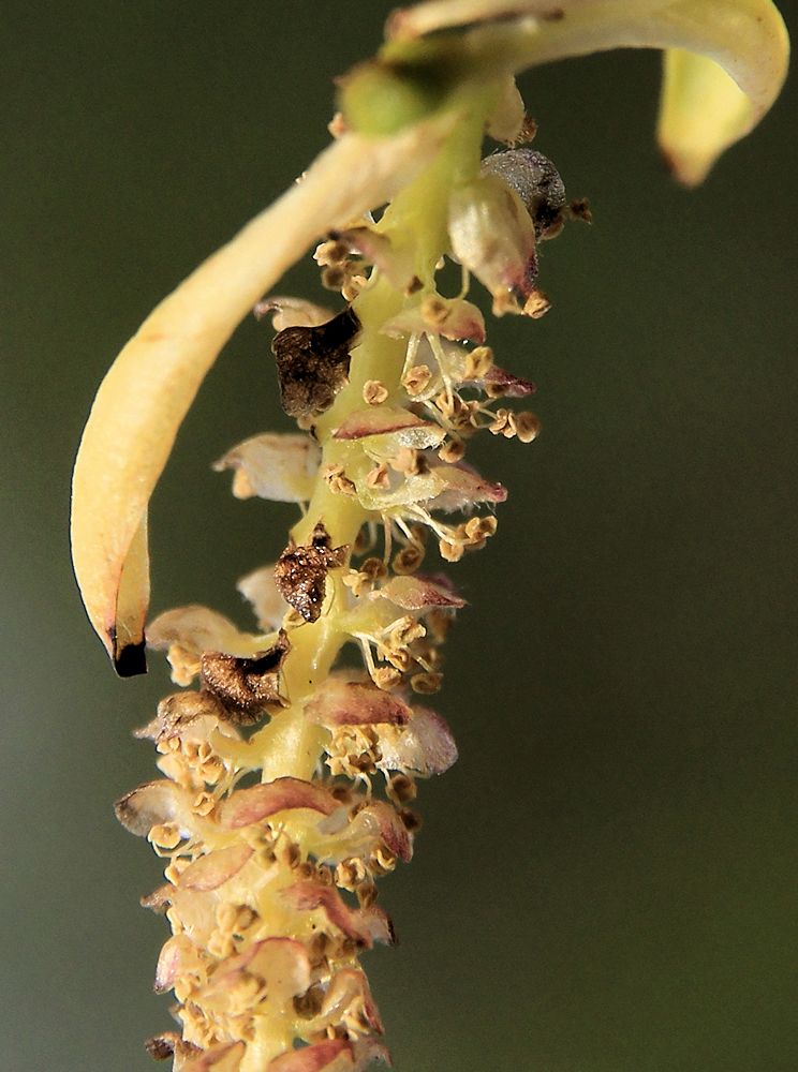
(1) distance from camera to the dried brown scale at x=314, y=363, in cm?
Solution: 3.9 cm
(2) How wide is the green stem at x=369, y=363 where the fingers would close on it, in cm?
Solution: 0.1 cm
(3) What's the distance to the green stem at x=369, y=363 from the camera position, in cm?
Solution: 3.9 cm
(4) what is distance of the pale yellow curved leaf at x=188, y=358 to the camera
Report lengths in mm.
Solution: 32 mm
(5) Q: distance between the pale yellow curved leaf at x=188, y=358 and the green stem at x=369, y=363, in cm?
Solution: 0.7 cm
